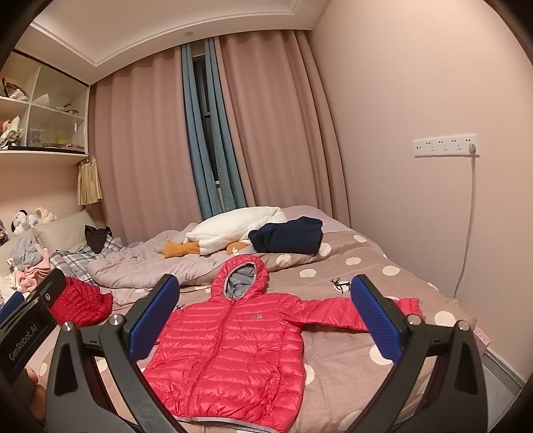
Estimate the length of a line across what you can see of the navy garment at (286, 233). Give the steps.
Physical size ~ 32.8 cm
Edges: (249, 232), (322, 235)
Apparent size = sqrt((322 - 249)**2 + (235 - 232)**2) = 73 px
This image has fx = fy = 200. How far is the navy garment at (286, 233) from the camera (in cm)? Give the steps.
Distance from the camera = focal length * physical size / apparent size = 200 * 32.8 / 73 = 89.9 cm
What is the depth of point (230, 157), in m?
1.534
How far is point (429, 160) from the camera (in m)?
0.717
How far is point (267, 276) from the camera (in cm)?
78.3
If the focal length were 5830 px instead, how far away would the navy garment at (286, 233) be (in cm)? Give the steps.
Distance from the camera = focal length * physical size / apparent size = 5830 * 32.8 / 73 = 2619.5 cm
